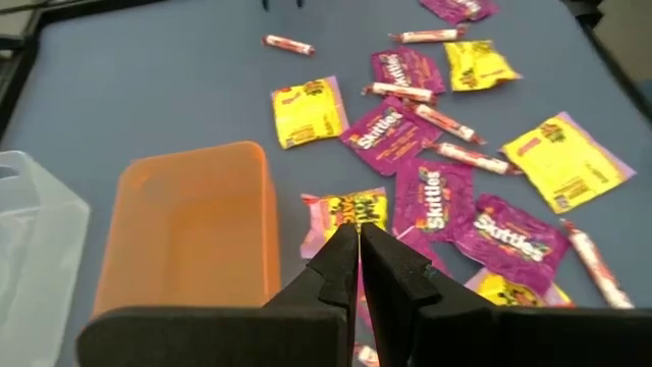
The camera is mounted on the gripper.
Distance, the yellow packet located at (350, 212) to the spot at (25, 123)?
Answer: About 446 millimeters.
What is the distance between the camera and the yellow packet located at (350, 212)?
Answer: 288 millimeters.
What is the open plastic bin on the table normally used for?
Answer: Holding or sorting small items.
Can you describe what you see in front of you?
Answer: I see a grey-blue table scattered with purple Skittles packets, yellow candy packets and thin wrapped candy rolls. An empty orange bin and part of a clear, whitish bin are on the left. My dark gripper fingers reach in from the bottom of the view.
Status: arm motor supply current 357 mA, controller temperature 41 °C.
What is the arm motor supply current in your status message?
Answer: The arm motor supply current is 357 mA.
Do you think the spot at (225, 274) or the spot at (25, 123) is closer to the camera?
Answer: the spot at (225, 274)
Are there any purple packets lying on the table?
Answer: Yes, several purple packets are lying on the table.
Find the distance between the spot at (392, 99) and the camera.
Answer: Maybe 366 millimeters.
